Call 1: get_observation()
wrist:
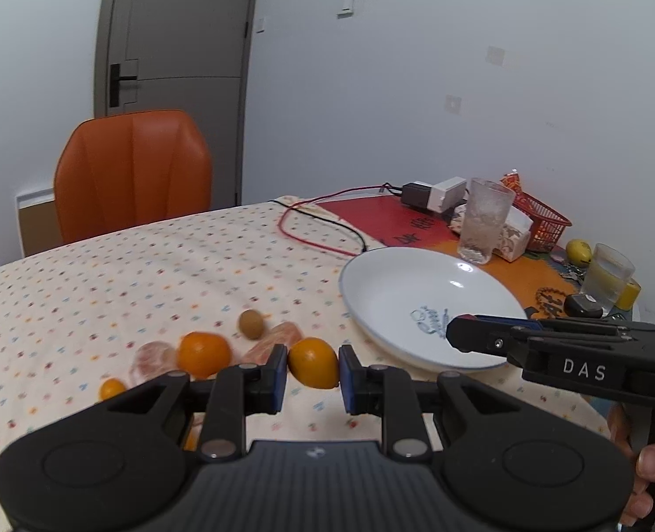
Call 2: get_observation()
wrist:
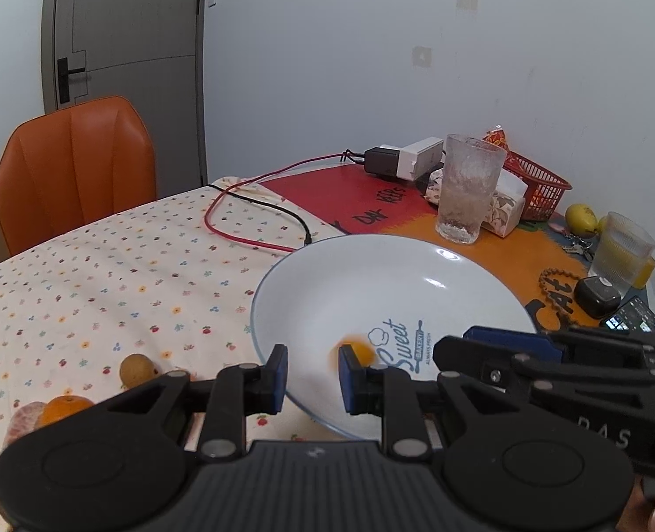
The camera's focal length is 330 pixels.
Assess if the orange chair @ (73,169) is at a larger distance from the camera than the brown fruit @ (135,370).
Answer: Yes
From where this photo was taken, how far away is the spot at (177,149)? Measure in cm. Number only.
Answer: 166.9
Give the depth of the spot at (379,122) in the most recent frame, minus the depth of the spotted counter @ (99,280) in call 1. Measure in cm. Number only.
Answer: 53.4
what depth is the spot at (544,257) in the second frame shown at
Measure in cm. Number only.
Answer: 39.6
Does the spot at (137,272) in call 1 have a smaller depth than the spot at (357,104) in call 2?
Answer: Yes
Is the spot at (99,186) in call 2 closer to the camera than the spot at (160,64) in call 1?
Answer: Yes
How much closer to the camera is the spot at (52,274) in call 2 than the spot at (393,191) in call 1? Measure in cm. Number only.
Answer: 43.8
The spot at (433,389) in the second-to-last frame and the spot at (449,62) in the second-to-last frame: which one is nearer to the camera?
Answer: spot at (433,389) in the second-to-last frame
